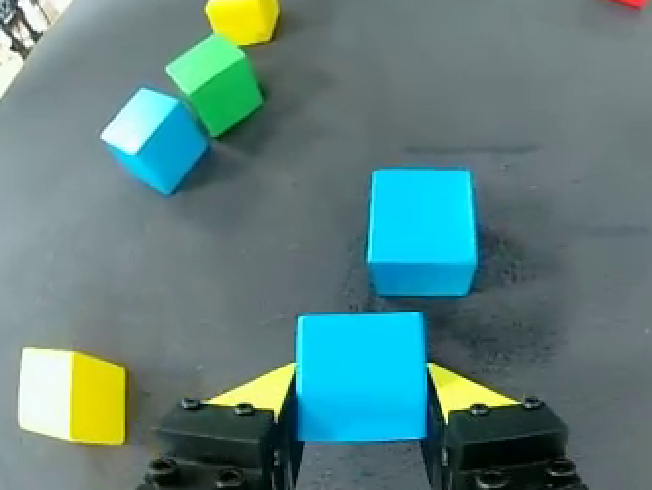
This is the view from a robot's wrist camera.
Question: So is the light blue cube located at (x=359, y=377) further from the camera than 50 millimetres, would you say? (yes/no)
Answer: yes

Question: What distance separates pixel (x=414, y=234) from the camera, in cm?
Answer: 11.1 centimetres

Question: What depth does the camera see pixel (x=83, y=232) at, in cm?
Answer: 17.4 centimetres

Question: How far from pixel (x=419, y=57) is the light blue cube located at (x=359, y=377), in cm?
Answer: 15.3 centimetres

